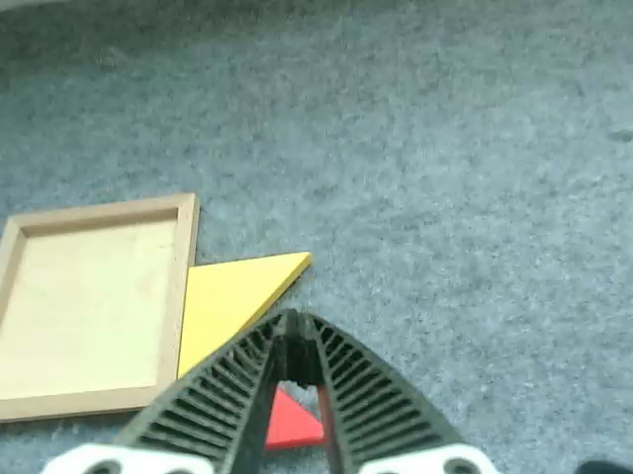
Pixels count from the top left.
Quick one: depth of the spot at (346,373)? [mm] Digits only. 99
Which object has the greater depth, the spot at (27,118) or the spot at (252,322)? spot at (27,118)
Distance of the spot at (481,91) from the lens? [mm] Digits only. 288
